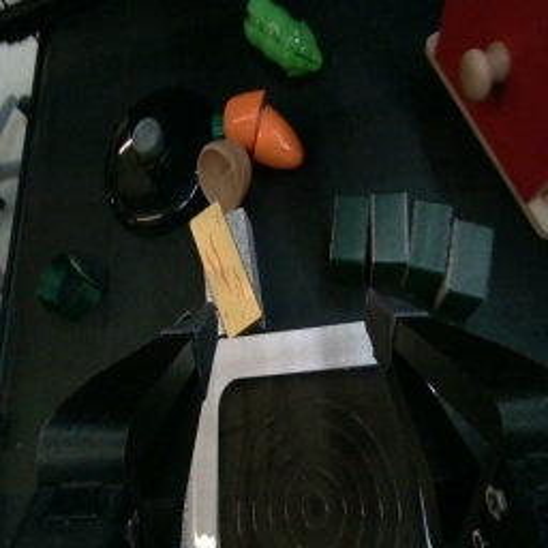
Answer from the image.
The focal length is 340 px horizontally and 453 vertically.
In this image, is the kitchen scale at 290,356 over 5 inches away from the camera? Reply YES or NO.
YES.

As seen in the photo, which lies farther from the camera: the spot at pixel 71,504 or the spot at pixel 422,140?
The spot at pixel 422,140.

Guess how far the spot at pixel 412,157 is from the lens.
11.3 inches.

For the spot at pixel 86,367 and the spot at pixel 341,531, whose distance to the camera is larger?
The spot at pixel 86,367.

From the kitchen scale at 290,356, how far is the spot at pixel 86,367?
7.3 inches.

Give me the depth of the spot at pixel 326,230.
11.2 inches.

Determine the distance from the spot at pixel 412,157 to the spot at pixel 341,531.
8.8 inches.

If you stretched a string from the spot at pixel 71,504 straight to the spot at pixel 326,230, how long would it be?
9.5 inches.

